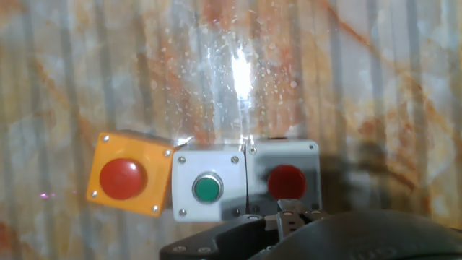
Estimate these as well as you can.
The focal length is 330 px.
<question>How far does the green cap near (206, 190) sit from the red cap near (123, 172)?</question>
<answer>Roughly 3.2 inches.</answer>
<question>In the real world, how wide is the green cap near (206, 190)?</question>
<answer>It measures about 1.0 inches.</answer>
